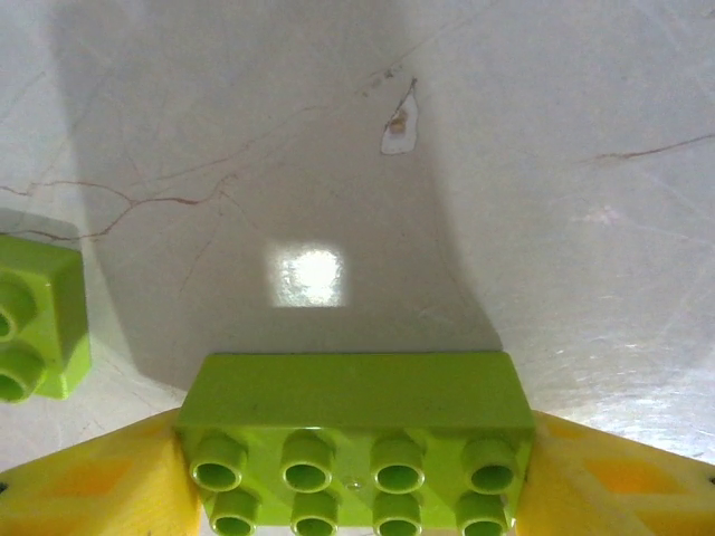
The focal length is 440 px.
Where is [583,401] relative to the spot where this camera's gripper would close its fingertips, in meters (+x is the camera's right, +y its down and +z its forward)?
(0.051, -0.006, 0.003)

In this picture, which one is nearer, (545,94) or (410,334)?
(545,94)

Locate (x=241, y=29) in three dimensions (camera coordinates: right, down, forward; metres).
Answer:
(-0.016, -0.035, 0.063)

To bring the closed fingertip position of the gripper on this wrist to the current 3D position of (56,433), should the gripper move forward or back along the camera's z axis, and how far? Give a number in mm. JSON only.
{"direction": "forward", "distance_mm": 18}

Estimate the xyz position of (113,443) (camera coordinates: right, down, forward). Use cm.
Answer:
(-4.1, 3.0, 7.4)

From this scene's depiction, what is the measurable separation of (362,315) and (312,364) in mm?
15

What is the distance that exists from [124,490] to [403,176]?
64 mm

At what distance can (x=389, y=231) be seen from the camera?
3.07 inches

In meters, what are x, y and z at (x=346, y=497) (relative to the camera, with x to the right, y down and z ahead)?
(-0.001, 0.046, 0.087)

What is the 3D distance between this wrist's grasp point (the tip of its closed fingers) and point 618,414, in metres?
0.060

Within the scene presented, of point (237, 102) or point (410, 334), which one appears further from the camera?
point (410, 334)

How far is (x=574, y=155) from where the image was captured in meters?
0.070

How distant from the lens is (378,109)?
0.068 meters

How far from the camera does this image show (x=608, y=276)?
0.263 feet

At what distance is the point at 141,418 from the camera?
106 millimetres

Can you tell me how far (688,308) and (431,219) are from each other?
0.053m

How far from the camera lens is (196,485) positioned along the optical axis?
0.280ft

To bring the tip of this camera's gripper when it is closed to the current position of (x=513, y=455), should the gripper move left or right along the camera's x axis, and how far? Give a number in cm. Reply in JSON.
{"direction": "right", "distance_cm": 2.8}

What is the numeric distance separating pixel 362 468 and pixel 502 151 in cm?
6.2

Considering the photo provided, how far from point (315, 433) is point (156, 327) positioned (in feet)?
0.134

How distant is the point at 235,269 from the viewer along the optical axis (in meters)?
0.084

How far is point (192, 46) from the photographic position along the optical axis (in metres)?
0.064

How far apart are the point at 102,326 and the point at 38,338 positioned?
0.038 feet

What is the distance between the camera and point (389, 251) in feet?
0.262
